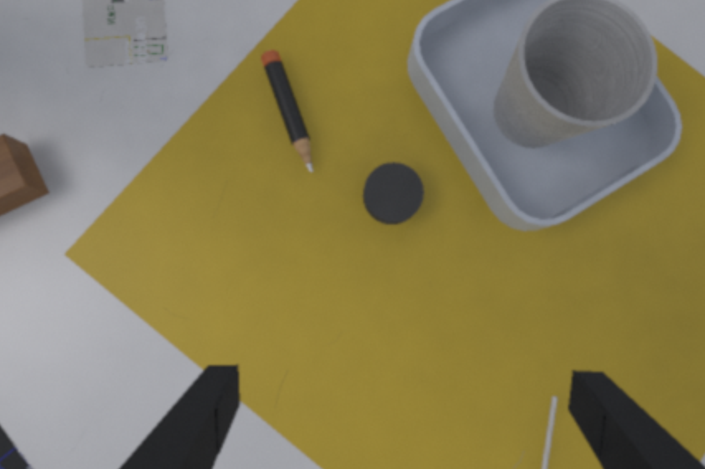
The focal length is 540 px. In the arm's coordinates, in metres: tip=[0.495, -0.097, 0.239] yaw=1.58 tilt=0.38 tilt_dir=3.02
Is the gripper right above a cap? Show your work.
Cap: at (393, 194)
Where the gripper would land: (366, 326)
Offset right in the picture ~ 0.015 m
Offset up in the picture ~ 0.086 m
Picture right, in the arm's axes = (cos(yaw), sin(yaw)) = (cos(1.58), sin(1.58)) = (-0.009, 1.000)
Picture up, in the arm's axes = (-sin(yaw), cos(yaw)) = (-1.000, -0.009)
Move = offset right * picture right + offset up * picture up = 0.015 * (-0.009, 1.000) + 0.086 * (-1.000, -0.009) = (-0.086, 0.014) m
Target = tip + move = (0.495, -0.097) + (-0.086, 0.014) = (0.409, -0.083) m
Length of the move = sqrt((-0.086)**2 + 0.014**2) = 0.087 m
Lined up (within 0.02 m)? 0.087 >= 0.02, so no
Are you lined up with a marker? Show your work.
Marker: at (288, 104)
Where the gripper would land: (366, 326)
Offset right in the picture ~ -0.056 m
Offset up in the picture ~ 0.144 m
Picture right, in the arm's axes = (cos(yaw), sin(yaw)) = (cos(1.58), sin(1.58)) = (-0.009, 1.000)
Picture up, in the arm's axes = (-sin(yaw), cos(yaw)) = (-1.000, -0.009)
Move = offset right * picture right + offset up * picture up = -0.056 * (-0.009, 1.000) + 0.144 * (-1.000, -0.009) = (-0.143, -0.057) m
Target = tip + move = (0.495, -0.097) + (-0.143, -0.057) = (0.352, -0.154) m
Length of the move = sqrt((-0.143)**2 + (-0.057)**2) = 0.154 m
Lined up (within 0.02 m)? 0.154 >= 0.02, so no
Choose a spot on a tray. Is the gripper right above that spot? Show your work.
Tray: at (473, 76)
Where the gripper would land: (366, 326)
Offset right in the picture ~ 0.071 m
Offset up in the picture ~ 0.173 m
Picture right, in the arm's axes = (cos(yaw), sin(yaw)) = (cos(1.58), sin(1.58)) = (-0.009, 1.000)
Picture up, in the arm's axes = (-sin(yaw), cos(yaw)) = (-1.000, -0.009)
Move = offset right * picture right + offset up * picture up = 0.071 * (-0.009, 1.000) + 0.173 * (-1.000, -0.009) = (-0.174, 0.069) m
Target = tip + move = (0.495, -0.097) + (-0.174, 0.069) = (0.321, -0.028) m
Length of the move = sqrt((-0.174)**2 + 0.069**2) = 0.187 m
Lined up (within 0.02 m)? 0.187 >= 0.02, so no
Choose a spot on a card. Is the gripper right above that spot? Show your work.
Card: at (123, 5)
Where the gripper would land: (366, 326)
Offset right in the picture ~ -0.173 m
Offset up in the picture ~ 0.214 m
Picture right, in the arm's axes = (cos(yaw), sin(yaw)) = (cos(1.58), sin(1.58)) = (-0.009, 1.000)
Picture up, in the arm's axes = (-sin(yaw), cos(yaw)) = (-1.000, -0.009)
Move = offset right * picture right + offset up * picture up = -0.173 * (-0.009, 1.000) + 0.214 * (-1.000, -0.009) = (-0.212, -0.175) m
Target = tip + move = (0.495, -0.097) + (-0.212, -0.175) = (0.283, -0.272) m
Length of the move = sqrt((-0.212)**2 + (-0.175)**2) = 0.275 m
Lined up (within 0.02 m)? 0.275 >= 0.02, so no
